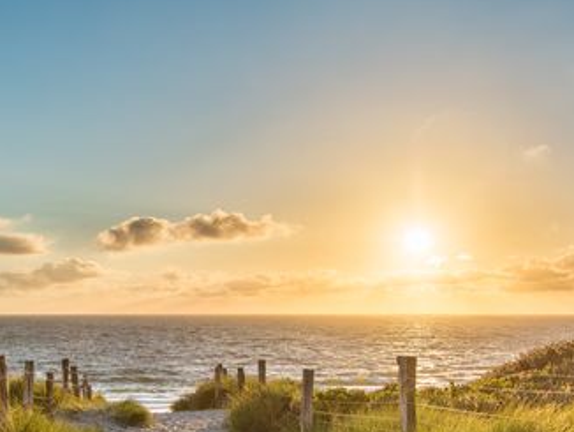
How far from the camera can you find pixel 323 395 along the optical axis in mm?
15824

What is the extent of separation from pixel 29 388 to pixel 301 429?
5917mm

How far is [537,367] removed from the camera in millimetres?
19924

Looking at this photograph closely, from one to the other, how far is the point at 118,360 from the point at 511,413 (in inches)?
2323

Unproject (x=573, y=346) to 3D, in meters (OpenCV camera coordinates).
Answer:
(7.86, 3.64, 20.14)

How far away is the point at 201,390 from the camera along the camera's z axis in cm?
2491

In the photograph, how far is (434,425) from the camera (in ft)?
31.0

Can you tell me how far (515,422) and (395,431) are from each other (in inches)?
106

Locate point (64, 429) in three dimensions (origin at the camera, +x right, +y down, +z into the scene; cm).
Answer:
(-315, 302, 982)

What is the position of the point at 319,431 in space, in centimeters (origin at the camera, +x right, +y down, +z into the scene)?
(56, 377, 1238)

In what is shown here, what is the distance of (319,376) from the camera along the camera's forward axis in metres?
53.0

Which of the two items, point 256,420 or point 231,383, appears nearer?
point 256,420

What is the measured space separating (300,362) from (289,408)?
53.1 metres

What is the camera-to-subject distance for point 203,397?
2460 cm

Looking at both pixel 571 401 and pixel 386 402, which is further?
pixel 386 402

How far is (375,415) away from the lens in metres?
11.7

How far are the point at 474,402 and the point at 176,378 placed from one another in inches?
1461

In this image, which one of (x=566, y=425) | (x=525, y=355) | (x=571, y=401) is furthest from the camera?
(x=525, y=355)

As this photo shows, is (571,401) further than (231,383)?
No

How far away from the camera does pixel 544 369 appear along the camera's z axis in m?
18.7

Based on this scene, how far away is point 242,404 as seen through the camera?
15.7 metres

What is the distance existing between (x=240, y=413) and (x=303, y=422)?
2693mm

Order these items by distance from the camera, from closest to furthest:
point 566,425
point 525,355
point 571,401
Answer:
point 566,425 < point 571,401 < point 525,355
